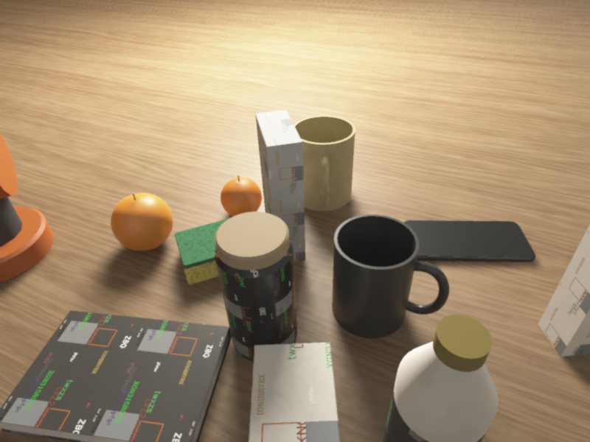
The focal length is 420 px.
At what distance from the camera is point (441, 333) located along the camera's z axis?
240 mm

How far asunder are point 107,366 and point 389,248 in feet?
1.019

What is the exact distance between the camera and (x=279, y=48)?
1.255 m

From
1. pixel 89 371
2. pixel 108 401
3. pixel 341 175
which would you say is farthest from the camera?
pixel 341 175

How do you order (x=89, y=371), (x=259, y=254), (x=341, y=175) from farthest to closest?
(x=341, y=175) > (x=89, y=371) > (x=259, y=254)

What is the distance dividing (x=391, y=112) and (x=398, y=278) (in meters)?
0.574

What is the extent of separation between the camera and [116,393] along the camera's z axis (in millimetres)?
384

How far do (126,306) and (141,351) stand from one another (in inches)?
3.55

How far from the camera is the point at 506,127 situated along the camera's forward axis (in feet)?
2.658

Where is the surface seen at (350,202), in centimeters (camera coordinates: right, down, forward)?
(8.4, -2.7, 63.4)

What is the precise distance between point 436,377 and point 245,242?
0.177 meters

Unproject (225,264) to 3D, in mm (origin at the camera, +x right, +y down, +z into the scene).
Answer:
(-59, 36, 353)

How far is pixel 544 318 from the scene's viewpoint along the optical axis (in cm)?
43.8

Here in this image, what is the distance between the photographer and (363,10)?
1599 mm

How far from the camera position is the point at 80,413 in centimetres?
37.0

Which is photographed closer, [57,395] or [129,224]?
[57,395]

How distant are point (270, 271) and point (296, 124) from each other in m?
0.311

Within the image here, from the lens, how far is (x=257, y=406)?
1.033 feet

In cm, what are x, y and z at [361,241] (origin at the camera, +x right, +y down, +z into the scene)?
(7.3, 2.3, 46.3)

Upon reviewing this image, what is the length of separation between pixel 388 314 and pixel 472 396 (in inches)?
7.08

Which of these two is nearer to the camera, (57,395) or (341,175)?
(57,395)

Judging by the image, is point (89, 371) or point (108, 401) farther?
point (89, 371)

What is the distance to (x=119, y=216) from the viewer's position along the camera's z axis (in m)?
0.523
